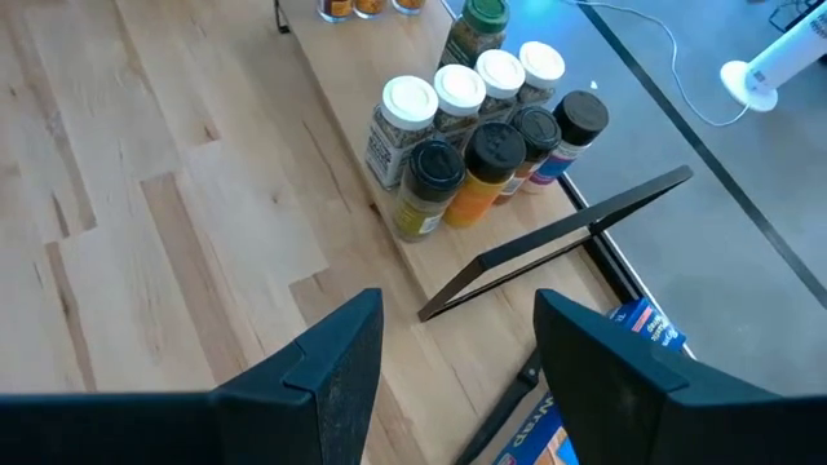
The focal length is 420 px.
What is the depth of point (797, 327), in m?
1.494
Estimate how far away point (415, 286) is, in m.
0.430
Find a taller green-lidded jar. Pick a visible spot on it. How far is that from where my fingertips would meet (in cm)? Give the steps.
Where the fingertips would meet: at (462, 305), depth ≈ 10.9 cm
Taller green-lidded jar: at (478, 27), depth ≈ 39.1 cm
Ahead = object depth - fingertip depth = 39.1 - 10.9 = 28.2 cm
Right of the fingertips ≈ 4.3 cm
Down from the fingertips ≈ -21.2 cm
Total distance = √(ahead² + right² + down²) = √(28.2² + 4.3² + (-21.2)²) = 35.5 cm
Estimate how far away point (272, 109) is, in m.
0.475
